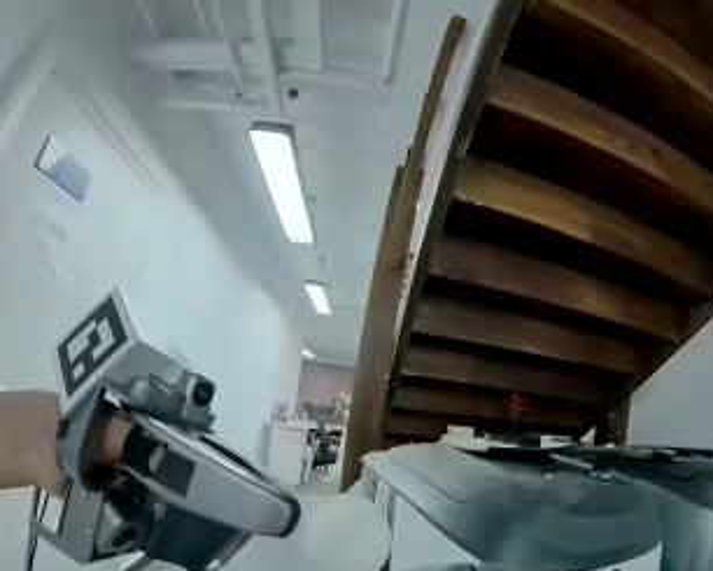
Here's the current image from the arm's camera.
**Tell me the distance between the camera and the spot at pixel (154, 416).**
20.4 centimetres.

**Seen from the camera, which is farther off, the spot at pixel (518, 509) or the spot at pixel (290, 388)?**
The spot at pixel (290, 388).

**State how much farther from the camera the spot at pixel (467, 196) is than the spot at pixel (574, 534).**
68.4 centimetres.

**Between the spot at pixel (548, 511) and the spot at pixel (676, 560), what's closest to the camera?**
The spot at pixel (548, 511).

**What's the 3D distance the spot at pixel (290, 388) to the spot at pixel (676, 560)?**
454.9 centimetres.

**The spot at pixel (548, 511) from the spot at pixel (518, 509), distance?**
4.4 centimetres.

